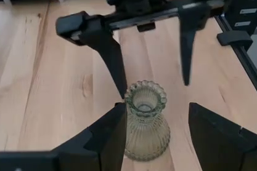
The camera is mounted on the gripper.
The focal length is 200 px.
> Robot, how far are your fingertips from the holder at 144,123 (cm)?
9.8 cm
